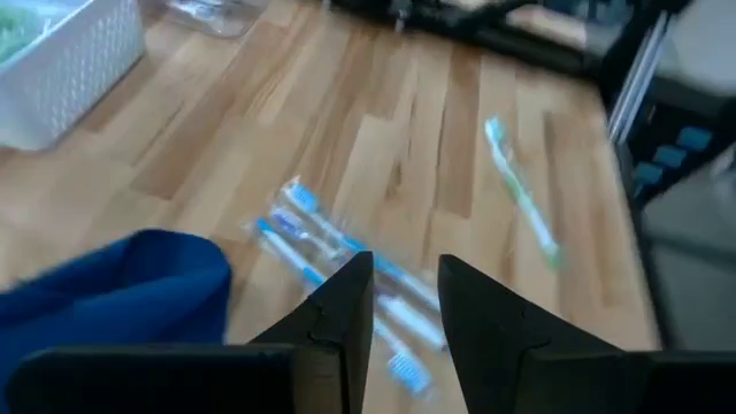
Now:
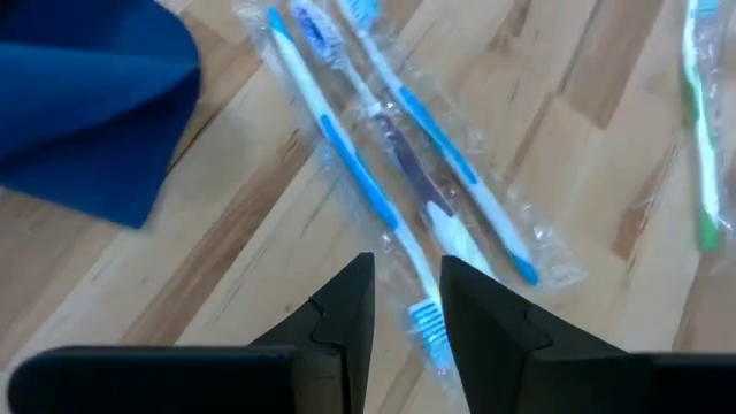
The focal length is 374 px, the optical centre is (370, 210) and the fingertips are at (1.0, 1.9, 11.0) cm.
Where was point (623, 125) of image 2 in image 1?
[479, 213]
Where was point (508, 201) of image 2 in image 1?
[428, 279]
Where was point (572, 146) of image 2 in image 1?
[453, 235]
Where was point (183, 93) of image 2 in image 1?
[225, 284]
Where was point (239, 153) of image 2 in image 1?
[263, 304]
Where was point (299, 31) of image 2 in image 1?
[278, 226]
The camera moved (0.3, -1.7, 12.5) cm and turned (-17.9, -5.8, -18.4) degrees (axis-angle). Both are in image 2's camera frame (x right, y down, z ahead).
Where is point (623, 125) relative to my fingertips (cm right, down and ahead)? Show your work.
Same point in image 1: (479, 213)
Lens distortion: small
Without the rotation = (479, 213) rotated by (17.9, 5.8, 18.4) degrees = (538, 137)
Disparity in x = 538 - 623 = -85 px
Pixels from centre = 538 - 370 = 168 px
Depth = (focal length · move right - pixels from centre · move ahead) / disparity = (374 · 0.3 - 168 · 12.5) / (-85) = (112.2 - 2100) / (-85) = -1987.8 / (-85) = 23.4 cm
Right of the camera ≈ 16.1 cm
Down from the camera ≈ -5.3 cm
From the fingertips = (right, down, depth) - fingertips = (16.1, -5.3, 23.4) - (1.0, 1.9, 11.0) = (15.1, -7.2, 12.4) cm
Between the fingers? no
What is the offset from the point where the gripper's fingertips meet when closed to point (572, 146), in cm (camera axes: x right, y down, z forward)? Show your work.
Same point in image 1: (453, 235)
Lens distortion: small
Without the rotation = (453, 235) rotated by (17.9, 5.8, 18.4) degrees = (502, 150)
Disparity in x = 502 - 572 = -70 px
Pixels from centre = 502 - 370 = 132 px
Depth = (focal length · move right - pixels from centre · move ahead) / disparity = (374 · 0.3 - 132 · 12.5) / (-70) = (112.2 - 1650) / (-70) = -1537.8 / (-70) = 22.0 cm
Right of the camera = (x - centre x) · depth / focal length = (572 - 370) · 22.0 / 374 = 11.9 cm
Down from the camera = (y - centre y) · depth / focal length = (146 - 210) · 22.0 / 374 = -3.8 cm
From the fingertips = (right, down, depth) - fingertips = (11.9, -3.8, 22.0) - (1.0, 1.9, 11.0) = (10.9, -5.7, 11.0) cm
Between the fingers? no
